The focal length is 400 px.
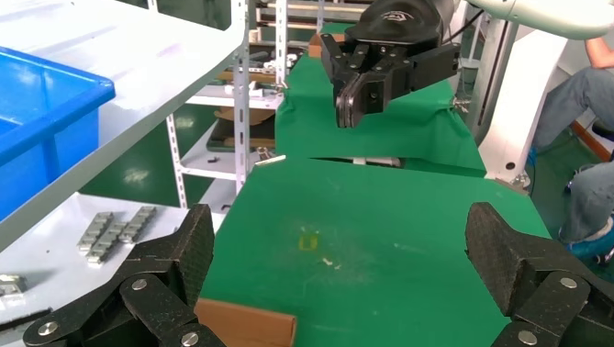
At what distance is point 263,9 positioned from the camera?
9.061ft

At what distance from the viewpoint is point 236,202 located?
777 mm

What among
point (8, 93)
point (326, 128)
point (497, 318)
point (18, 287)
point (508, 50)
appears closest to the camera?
point (8, 93)

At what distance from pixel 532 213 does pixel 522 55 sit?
3.712ft

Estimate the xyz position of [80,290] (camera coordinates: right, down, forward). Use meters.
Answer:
(-0.415, 0.215, 0.722)

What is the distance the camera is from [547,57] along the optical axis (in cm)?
162.0

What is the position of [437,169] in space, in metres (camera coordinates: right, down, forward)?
(0.451, -0.013, 1.379)

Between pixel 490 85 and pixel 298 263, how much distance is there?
58.90 inches

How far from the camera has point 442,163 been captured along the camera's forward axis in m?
1.382

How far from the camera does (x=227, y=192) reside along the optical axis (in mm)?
1929

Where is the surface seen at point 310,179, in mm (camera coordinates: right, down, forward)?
(8, 14, 854)

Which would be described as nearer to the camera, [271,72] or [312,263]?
[312,263]

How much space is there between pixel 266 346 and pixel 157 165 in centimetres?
198.5

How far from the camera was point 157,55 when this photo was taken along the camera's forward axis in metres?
0.584

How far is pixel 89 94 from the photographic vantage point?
1.096 ft

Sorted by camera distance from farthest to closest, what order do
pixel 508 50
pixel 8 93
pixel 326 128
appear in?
pixel 508 50, pixel 326 128, pixel 8 93

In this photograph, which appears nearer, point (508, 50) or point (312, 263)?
point (312, 263)

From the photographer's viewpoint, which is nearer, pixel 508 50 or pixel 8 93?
pixel 8 93

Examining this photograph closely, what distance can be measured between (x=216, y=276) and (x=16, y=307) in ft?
1.249

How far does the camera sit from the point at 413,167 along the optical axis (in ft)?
4.575

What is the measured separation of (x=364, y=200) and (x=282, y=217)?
17.2 cm

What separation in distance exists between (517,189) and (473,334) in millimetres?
419

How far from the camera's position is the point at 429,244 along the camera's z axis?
688 millimetres
